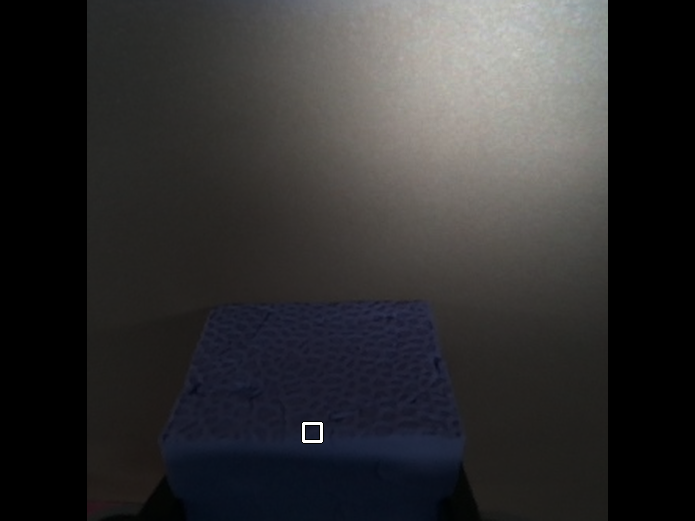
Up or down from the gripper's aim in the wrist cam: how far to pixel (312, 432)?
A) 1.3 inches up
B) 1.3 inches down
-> A
